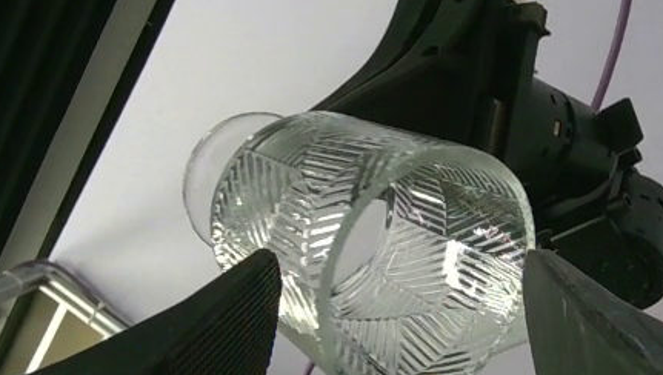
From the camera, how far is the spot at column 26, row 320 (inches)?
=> 137.6
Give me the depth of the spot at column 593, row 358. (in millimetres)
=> 92
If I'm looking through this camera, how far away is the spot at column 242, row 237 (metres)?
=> 0.185
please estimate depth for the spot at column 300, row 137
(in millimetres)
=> 185
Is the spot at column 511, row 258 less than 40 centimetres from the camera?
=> Yes
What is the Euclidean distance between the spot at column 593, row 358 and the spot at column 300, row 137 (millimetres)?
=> 110
